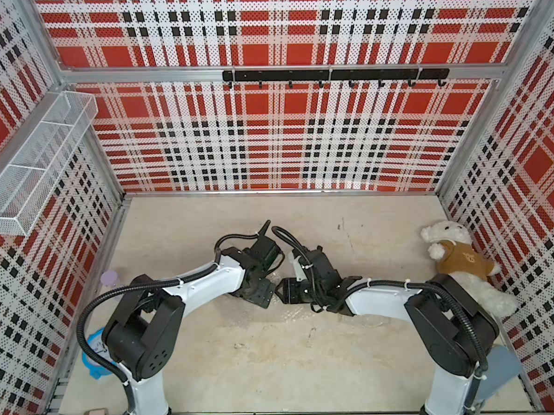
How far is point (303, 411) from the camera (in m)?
0.79
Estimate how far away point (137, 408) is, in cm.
58.9
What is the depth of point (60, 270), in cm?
93.3
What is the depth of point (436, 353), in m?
0.51
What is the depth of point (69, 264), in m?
0.98
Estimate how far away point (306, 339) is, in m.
0.90
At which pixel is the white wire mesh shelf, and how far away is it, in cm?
(47, 148), 81.5 cm
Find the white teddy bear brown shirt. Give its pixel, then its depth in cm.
(450, 244), 98.1 cm
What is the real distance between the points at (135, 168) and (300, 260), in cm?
73.0
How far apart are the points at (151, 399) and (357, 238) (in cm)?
75.9
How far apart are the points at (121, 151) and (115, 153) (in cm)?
2.3
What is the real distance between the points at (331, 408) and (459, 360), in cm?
41.2
